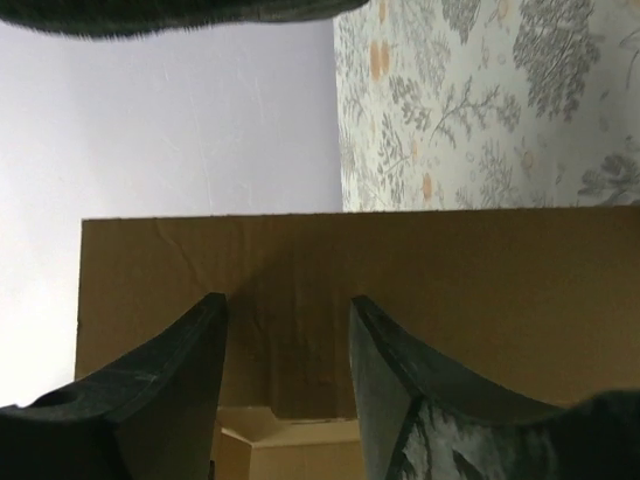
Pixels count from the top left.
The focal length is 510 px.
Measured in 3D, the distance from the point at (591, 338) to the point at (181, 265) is 5 in.
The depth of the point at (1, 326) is 34 in.
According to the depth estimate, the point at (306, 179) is 33 in from the camera.
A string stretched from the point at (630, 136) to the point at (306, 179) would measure 27 in.
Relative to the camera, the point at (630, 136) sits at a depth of 7 in.
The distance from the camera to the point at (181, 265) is 6 in.
